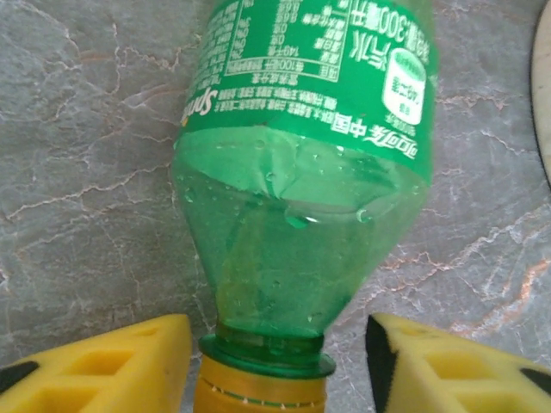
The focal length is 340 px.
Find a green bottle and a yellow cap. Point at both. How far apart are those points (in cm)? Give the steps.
Green bottle: pixel (303, 167), depth ~ 6.9 cm
Yellow cap: pixel (226, 389), depth ~ 7.2 cm
Offset across the image ~ 5.0 cm
Depth offset = 7.2 - 6.9 = 0.3 cm
Distance = sqrt(offset across the image**2 + depth offset**2) = sqrt(5.0**2 + 0.3**2) = 5.0 cm
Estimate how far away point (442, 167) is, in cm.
15.7
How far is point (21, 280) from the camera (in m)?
0.087
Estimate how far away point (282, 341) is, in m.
0.075
